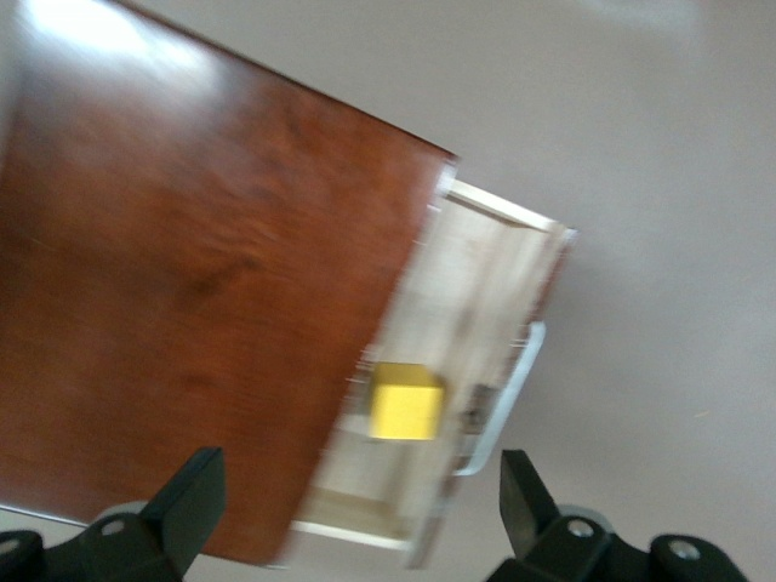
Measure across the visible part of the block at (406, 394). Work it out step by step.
Real size: about 6.7 cm
Opposite edges: (404, 440), (409, 363)
Size in the image = sqrt((409 - 404)^2 + (440 - 363)^2) = 77 px
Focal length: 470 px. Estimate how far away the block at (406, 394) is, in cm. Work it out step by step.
Distance = focal length * real size / size in the image = 470 * 6.7 / 77 = 40.9 cm
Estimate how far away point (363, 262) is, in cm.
31.4
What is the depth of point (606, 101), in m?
0.524
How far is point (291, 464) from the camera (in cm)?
34.4
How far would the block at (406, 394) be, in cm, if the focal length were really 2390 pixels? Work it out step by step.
Distance = focal length * real size / size in the image = 2390 * 6.7 / 77 = 208.0 cm
